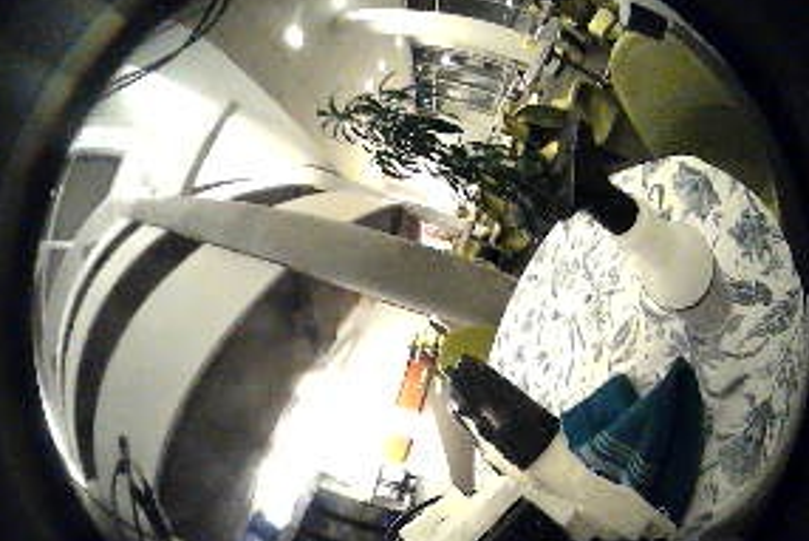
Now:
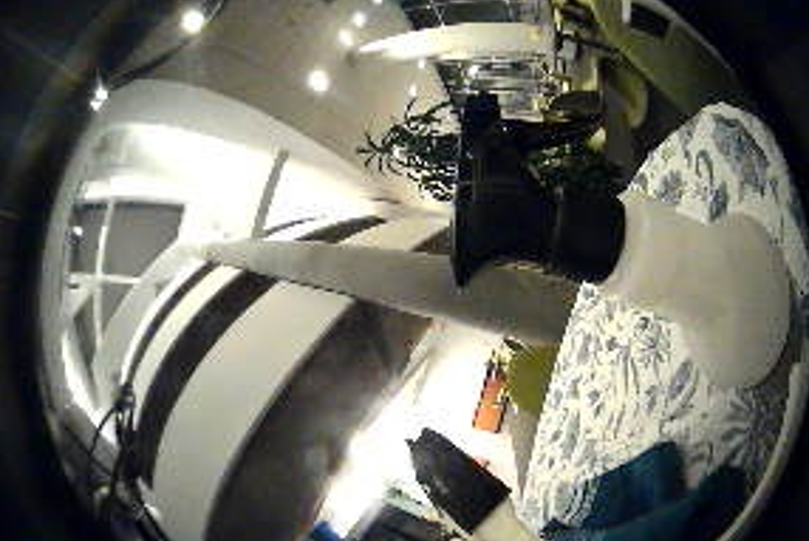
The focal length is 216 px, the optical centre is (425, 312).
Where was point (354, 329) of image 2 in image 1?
[285, 300]
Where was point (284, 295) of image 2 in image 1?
[209, 260]
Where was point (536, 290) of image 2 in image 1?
[469, 277]
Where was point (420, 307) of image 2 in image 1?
[355, 281]
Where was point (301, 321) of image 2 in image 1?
[227, 289]
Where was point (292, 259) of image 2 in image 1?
[224, 220]
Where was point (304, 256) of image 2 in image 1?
[236, 218]
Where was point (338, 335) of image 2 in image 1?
[267, 306]
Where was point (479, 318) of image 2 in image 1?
[414, 297]
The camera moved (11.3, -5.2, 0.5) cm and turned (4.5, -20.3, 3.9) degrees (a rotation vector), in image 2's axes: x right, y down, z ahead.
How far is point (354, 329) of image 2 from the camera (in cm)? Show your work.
Match in image 1: (285, 300)
Lens distortion: too large to triangulate
Depth by eye: about 218.5 cm
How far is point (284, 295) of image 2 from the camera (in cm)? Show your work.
Match in image 1: (209, 260)
Lens distortion: too large to triangulate
Depth by eye: about 224.9 cm
